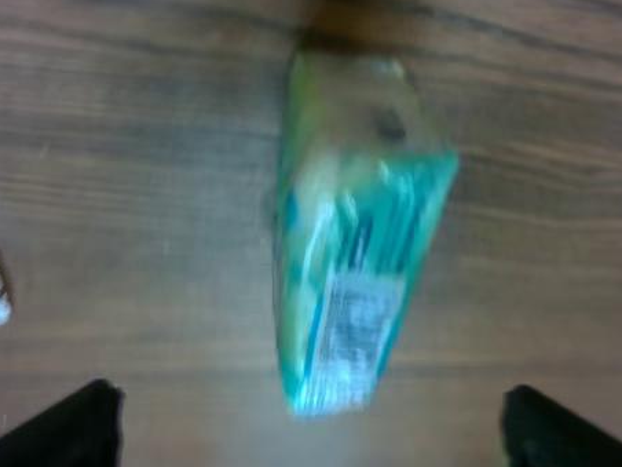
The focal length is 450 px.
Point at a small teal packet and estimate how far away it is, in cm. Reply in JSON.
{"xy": [370, 154], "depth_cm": 7.3}
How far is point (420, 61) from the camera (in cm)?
11.0
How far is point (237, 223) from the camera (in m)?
0.14
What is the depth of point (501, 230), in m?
0.14
